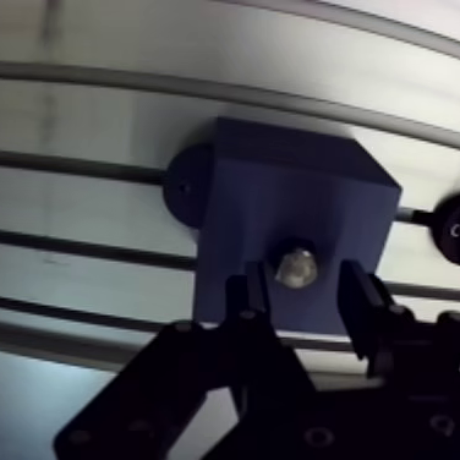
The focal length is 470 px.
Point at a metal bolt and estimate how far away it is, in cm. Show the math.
Position in the image: (295, 266)
Edges: (278, 268), (317, 268)
Size in pixels = 317 - 278 = 39 px
Physical size ≈ 1.6 cm
Depth = focal length · physical size / size in pixels = 470 · 1.6 / 39 = 19.3 cm
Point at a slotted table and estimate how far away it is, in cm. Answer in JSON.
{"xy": [47, 196], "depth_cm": 25.0}
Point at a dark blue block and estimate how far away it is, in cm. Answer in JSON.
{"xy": [297, 196], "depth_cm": 17.8}
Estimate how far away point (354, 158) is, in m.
0.201
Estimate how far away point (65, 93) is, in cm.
22.4
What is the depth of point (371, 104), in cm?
22.9
